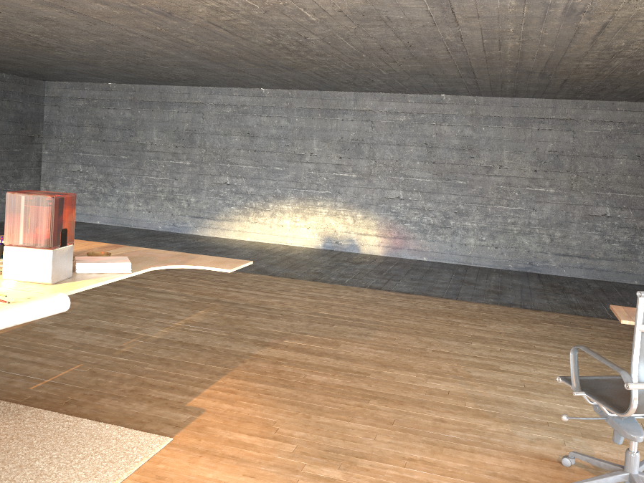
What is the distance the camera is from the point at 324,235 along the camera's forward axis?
10.5 m

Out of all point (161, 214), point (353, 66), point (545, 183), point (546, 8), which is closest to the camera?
point (546, 8)

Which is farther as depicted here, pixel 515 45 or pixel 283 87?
pixel 283 87

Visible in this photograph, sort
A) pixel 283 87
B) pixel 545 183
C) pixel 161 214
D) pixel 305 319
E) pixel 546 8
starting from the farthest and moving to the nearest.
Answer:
pixel 161 214 → pixel 283 87 → pixel 545 183 → pixel 305 319 → pixel 546 8

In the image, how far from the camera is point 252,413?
3.69 m

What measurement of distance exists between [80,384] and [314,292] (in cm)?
328

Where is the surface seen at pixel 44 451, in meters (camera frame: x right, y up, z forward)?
(-1.31, -0.99, 3.07)

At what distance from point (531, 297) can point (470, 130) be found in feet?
9.75

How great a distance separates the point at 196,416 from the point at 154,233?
25.2 feet

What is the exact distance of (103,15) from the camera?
5021mm

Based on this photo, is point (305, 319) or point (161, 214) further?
point (161, 214)

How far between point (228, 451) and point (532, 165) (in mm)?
7496

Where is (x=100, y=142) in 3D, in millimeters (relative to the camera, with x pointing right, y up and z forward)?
(-4077, 1824, 11449)

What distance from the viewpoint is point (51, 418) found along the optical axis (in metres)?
3.43

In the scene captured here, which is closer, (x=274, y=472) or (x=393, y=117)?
(x=274, y=472)

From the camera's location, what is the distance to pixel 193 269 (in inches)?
301

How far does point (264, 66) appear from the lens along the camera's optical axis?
298 inches

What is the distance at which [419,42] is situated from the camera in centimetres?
539

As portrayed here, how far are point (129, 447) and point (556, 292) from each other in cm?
645

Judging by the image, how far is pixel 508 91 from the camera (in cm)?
863

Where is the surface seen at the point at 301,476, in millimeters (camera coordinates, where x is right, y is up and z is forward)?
(-96, -1082, 3048)

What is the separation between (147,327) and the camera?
17.0 feet

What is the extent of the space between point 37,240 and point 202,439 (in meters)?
2.17
